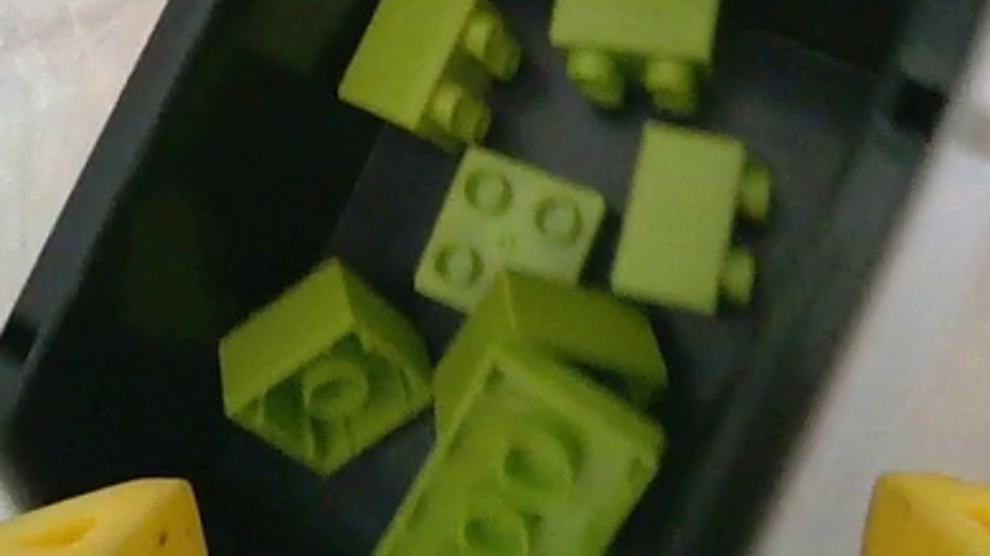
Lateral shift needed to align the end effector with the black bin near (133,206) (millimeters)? left by 66
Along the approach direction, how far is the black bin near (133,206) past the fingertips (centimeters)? 7.8
